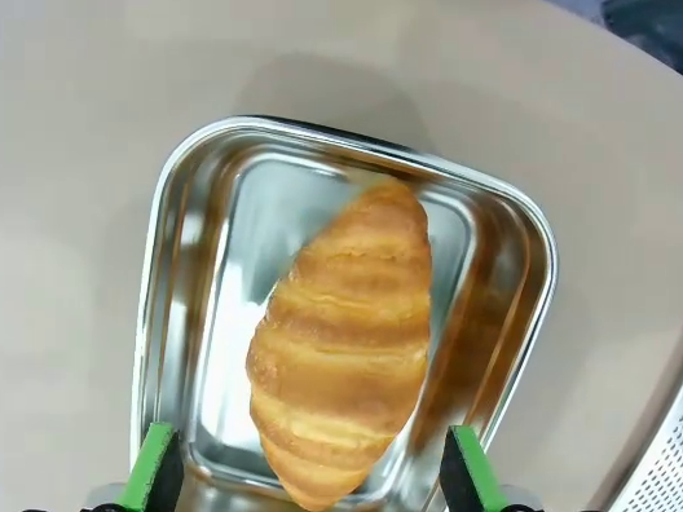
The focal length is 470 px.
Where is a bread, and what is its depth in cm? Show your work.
Location: (338, 351)
Endpoints: (268, 307), (423, 378)
Size in the image = √((423 - 268)² + (378 - 307)²) = 170 px
Physical size ≈ 6.2 cm
Depth = focal length × physical size / size in the image = 470 × 6.2 / 170 = 17.1 cm
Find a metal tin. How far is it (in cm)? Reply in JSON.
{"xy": [250, 186], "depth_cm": 18.1}
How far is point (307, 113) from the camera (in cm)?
17.5
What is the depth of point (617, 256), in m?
0.185
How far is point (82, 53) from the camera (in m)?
0.168
